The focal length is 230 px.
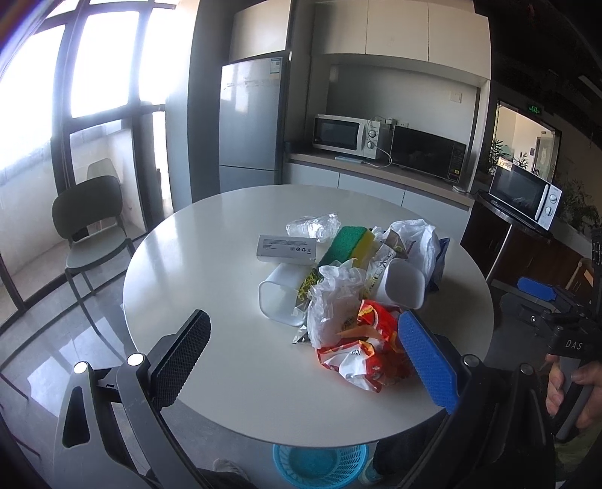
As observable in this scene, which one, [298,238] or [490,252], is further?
[490,252]

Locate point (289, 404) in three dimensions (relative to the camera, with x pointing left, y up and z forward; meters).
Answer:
(0.014, -0.149, 0.183)

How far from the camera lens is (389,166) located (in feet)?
4.243

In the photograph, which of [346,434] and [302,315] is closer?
[346,434]

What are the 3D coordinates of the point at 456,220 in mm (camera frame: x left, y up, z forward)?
(-837, 151, 1058)

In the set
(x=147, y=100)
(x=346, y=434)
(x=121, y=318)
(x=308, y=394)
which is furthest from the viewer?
(x=147, y=100)

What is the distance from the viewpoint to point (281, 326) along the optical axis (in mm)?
269

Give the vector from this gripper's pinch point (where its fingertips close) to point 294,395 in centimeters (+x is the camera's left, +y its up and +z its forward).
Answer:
(1.0, -11.0, 6.1)

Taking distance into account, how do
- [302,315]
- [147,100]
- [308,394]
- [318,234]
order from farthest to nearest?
[147,100], [318,234], [302,315], [308,394]

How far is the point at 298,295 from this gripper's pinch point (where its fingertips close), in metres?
0.112

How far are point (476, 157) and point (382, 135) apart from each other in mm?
601

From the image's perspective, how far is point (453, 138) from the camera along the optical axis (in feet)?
3.813

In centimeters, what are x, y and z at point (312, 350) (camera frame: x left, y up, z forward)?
(-0.9, -11.5, 24.1)

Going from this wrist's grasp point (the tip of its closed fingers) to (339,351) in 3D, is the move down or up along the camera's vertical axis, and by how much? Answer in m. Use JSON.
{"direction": "down", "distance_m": 0.065}

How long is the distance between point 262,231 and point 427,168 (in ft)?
3.795

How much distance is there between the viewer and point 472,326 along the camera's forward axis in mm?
268

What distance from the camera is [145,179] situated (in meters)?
1.621

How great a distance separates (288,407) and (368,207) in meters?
0.584

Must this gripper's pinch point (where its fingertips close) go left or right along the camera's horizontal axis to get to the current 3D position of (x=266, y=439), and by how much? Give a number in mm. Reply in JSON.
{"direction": "left", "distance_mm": 33}

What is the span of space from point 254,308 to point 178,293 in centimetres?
11.9

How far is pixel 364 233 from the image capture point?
0.986 ft

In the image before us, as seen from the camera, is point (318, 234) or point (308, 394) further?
point (318, 234)

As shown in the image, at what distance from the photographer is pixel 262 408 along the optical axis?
176 millimetres

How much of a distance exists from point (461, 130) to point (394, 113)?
1.596 feet

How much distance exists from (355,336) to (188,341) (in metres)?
0.166

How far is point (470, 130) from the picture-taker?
106.5 centimetres

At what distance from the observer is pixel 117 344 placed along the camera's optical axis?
0.880 metres
